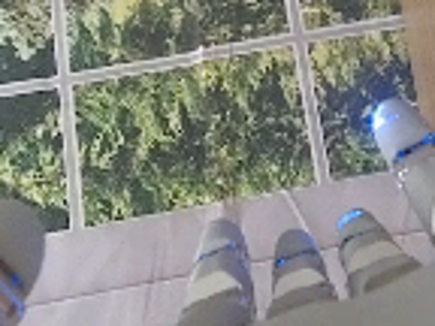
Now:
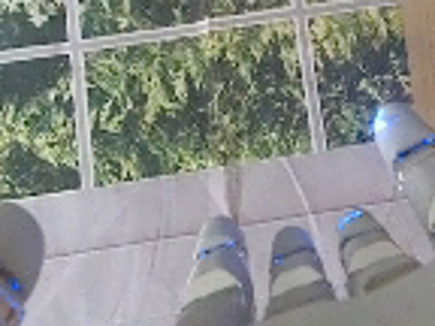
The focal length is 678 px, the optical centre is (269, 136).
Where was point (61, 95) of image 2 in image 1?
[49, 131]
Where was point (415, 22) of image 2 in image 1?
[421, 45]
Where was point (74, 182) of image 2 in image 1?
[62, 222]
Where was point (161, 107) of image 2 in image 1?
[155, 140]
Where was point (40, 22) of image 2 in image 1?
[28, 56]
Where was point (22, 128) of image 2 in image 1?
[8, 167]
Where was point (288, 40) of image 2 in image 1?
[287, 67]
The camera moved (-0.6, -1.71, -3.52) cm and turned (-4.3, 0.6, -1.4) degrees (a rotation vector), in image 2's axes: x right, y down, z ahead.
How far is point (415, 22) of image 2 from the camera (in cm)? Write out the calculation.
In image 1: (421, 45)
Lens distortion: small, but non-square pixels can throw off triangulation
Depth: about 56.1 cm
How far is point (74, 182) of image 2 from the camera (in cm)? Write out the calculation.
In image 1: (62, 222)
Lens distortion: small, but non-square pixels can throw off triangulation
Depth: about 57.8 cm
